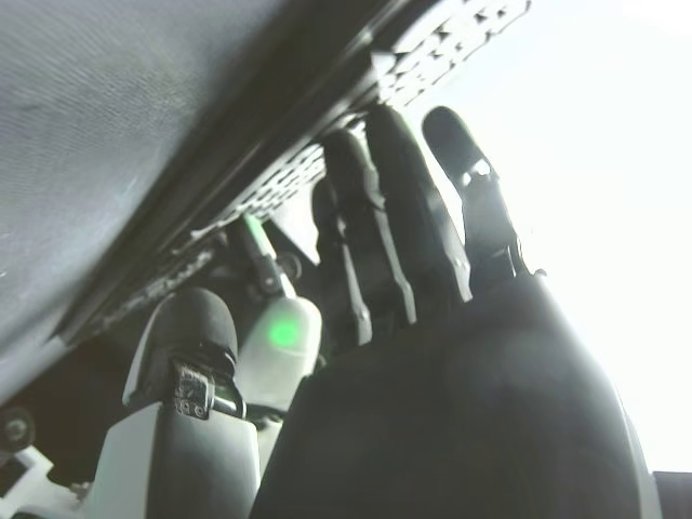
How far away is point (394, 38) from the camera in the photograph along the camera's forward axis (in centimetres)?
9.6

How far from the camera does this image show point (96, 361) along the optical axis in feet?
2.138

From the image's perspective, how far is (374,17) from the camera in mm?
87

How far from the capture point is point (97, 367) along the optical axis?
64.9 cm
